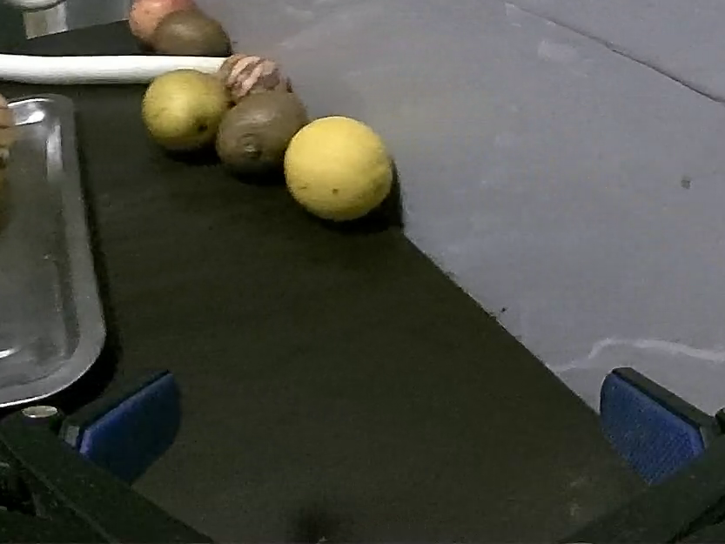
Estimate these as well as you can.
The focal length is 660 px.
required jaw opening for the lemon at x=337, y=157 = 57 mm.
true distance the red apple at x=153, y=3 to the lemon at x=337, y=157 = 310 mm.
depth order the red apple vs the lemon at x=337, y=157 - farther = The red apple.
